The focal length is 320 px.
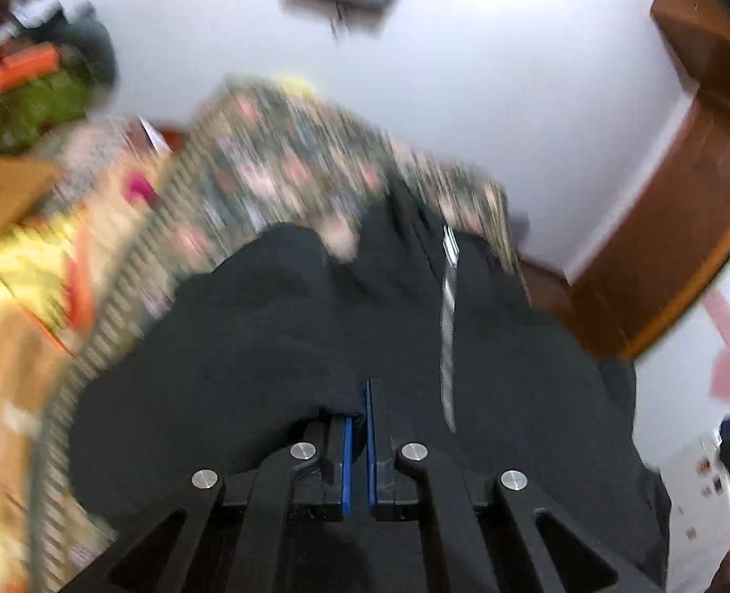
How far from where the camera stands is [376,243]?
1.087ft

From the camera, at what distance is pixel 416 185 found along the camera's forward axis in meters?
0.605

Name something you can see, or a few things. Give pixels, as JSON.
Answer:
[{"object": "hoodie", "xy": [307, 337]}]

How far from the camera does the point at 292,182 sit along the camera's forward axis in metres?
0.437

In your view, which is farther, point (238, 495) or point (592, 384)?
point (592, 384)

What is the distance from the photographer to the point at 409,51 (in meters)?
1.000

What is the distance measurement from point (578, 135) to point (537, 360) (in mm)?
1647

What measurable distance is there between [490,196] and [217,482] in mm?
791

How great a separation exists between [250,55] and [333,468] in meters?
1.402

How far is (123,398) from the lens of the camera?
0.155 m

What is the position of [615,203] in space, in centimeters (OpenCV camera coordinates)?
(168.9, -64.5, 158.8)

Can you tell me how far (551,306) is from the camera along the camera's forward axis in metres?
1.739

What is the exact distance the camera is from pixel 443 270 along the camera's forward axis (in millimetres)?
323

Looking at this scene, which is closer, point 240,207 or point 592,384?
point 592,384

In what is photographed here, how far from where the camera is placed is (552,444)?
233 mm

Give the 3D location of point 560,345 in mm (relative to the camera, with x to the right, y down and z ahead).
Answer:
(239, 57, 333)

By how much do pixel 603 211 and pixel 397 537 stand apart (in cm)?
229.2

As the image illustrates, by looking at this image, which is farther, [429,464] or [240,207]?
[240,207]
